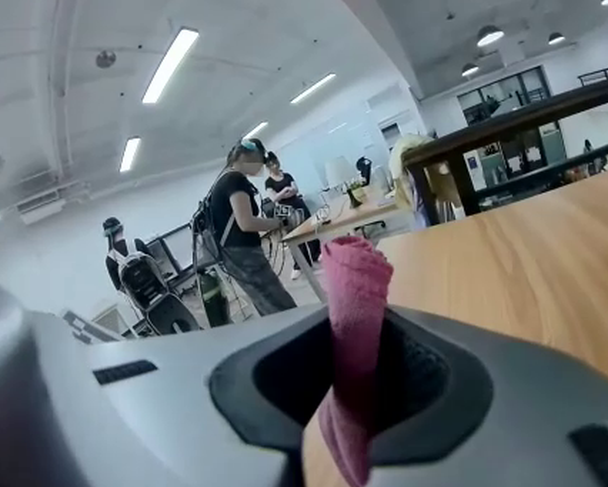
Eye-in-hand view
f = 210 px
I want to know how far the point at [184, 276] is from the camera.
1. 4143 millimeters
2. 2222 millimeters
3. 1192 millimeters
2
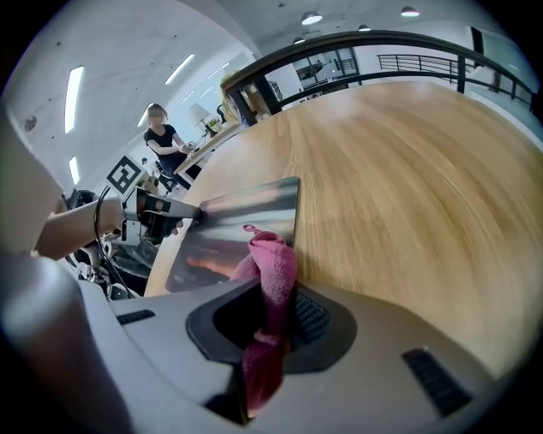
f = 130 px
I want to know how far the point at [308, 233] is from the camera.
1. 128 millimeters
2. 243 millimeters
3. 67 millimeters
1
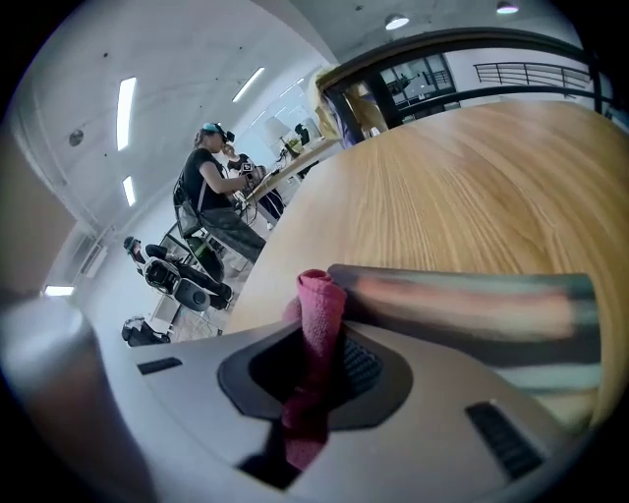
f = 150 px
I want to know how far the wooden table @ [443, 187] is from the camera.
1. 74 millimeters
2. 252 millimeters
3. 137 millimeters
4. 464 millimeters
3
